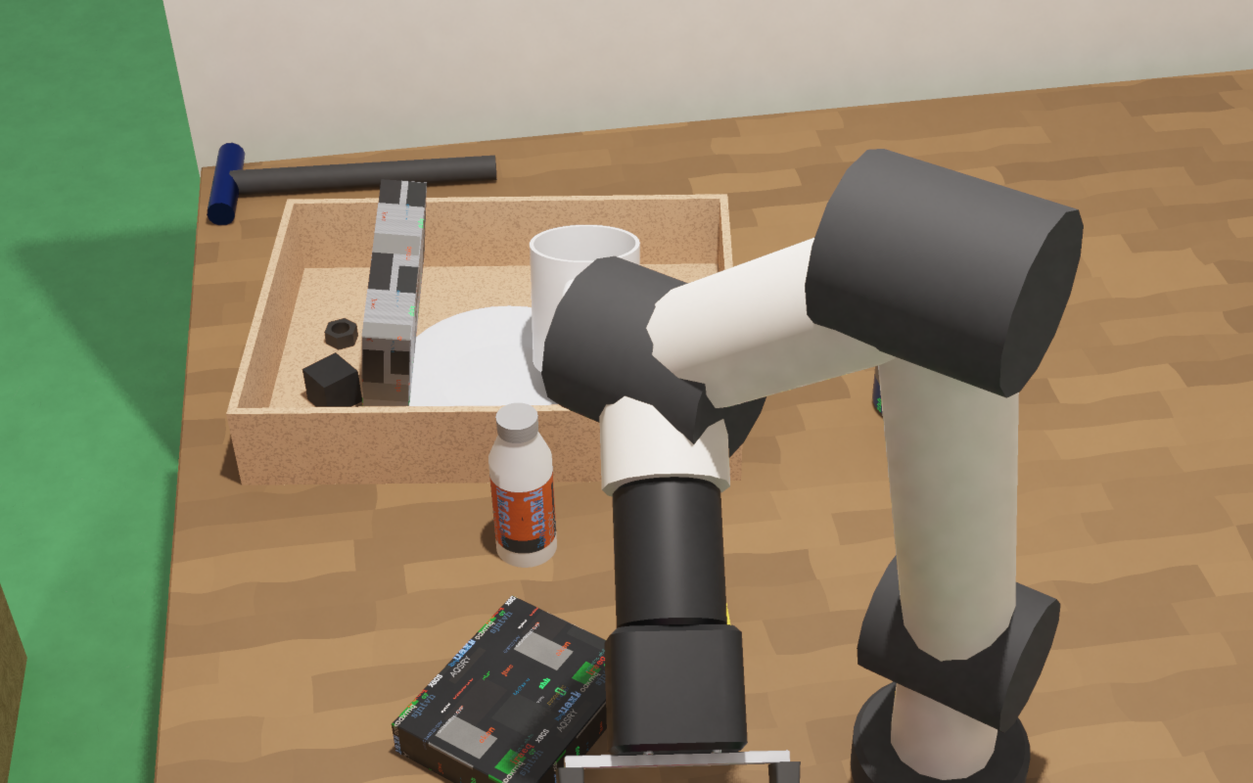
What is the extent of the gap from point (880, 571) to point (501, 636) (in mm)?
294

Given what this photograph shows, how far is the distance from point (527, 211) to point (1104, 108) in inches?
25.85

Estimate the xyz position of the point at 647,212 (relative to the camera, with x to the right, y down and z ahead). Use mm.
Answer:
(19, -162, 1545)

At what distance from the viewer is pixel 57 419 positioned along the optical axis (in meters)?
2.507

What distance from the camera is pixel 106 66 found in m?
3.323

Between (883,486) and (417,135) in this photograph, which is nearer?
(883,486)

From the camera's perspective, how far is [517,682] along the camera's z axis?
1161 millimetres

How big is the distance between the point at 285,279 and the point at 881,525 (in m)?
0.569

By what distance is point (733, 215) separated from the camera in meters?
1.646

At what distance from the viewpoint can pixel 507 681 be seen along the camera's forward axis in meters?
1.162

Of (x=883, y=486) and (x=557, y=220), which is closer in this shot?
(x=883, y=486)

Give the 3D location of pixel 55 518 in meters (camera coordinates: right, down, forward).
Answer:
(-0.788, 0.175, 2.345)

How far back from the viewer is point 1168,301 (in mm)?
1529

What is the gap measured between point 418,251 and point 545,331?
0.124 metres

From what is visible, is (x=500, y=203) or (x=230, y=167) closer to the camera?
(x=500, y=203)

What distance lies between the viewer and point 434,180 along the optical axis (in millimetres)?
1685

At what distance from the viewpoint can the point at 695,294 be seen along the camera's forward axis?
0.854 metres
